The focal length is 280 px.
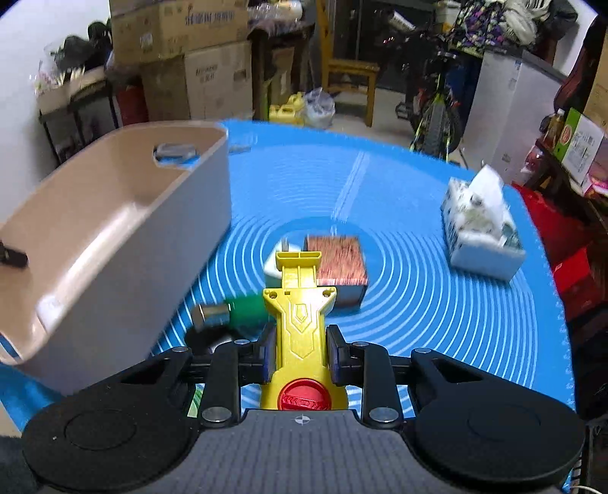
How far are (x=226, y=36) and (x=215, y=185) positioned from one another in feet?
3.118

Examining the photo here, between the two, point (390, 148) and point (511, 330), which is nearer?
point (511, 330)

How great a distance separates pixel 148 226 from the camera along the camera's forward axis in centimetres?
17.2

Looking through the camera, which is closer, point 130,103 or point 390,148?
point 390,148

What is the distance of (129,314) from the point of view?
176mm

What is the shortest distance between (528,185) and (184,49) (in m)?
1.380

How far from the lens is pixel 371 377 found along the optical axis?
0.074 metres

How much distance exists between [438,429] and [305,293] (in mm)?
101

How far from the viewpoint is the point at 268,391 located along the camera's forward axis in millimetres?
111

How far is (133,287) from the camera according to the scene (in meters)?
0.174

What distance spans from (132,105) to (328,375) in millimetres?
1179

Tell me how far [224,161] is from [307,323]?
0.201 metres

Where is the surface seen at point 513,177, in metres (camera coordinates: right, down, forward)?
(1.067, -0.457, 1.086)

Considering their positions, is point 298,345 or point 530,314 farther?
point 530,314

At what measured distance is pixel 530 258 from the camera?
12.71 inches

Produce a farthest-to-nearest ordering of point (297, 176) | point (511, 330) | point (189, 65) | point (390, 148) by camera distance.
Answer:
point (189, 65), point (390, 148), point (297, 176), point (511, 330)

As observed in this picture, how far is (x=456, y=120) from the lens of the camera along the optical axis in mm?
1211

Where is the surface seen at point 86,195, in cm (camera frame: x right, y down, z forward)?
(-28.0, -9.4, 28.2)

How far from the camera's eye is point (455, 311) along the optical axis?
0.265m

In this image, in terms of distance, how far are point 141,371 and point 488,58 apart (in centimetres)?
199.3

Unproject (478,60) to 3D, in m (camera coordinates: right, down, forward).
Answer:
(1.141, -1.340, 1.198)

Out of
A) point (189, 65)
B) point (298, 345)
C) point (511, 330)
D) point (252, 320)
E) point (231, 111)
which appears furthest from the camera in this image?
point (231, 111)

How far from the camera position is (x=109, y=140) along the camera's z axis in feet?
0.943
